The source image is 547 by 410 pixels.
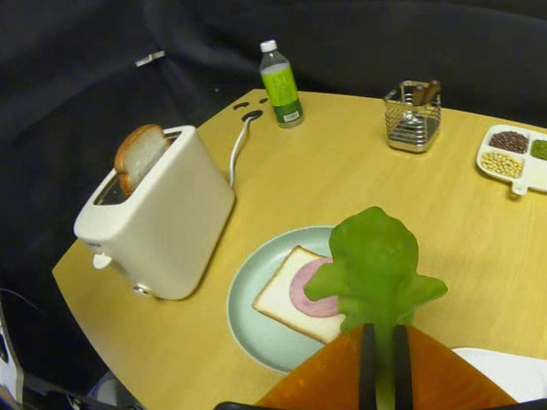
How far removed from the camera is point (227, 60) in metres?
0.90

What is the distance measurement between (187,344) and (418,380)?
358 mm

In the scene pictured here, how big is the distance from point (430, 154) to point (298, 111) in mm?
301

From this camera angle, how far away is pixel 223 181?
1.617 ft

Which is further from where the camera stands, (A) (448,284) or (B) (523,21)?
(B) (523,21)

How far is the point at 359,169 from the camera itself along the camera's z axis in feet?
1.62

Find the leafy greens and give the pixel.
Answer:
[375, 269]

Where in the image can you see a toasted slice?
(137, 156)

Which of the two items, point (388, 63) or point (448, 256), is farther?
point (388, 63)

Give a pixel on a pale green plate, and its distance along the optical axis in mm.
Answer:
[248,325], 335 mm

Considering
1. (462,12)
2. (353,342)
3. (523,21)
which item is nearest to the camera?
(353,342)

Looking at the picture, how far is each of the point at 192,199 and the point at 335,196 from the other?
208mm

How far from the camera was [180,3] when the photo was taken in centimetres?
82.3

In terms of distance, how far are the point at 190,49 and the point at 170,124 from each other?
1.067ft

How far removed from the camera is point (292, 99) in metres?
0.62

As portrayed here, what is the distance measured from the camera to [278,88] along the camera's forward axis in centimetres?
59.7

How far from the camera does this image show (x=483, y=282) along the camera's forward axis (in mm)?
285

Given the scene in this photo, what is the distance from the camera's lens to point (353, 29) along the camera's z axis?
58.9 centimetres

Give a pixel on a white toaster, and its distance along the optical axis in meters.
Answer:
[160,217], 0.377 meters

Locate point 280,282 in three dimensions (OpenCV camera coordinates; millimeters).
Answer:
(4, 97, 348)

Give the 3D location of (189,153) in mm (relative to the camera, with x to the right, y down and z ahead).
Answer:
(-116, -75, 417)
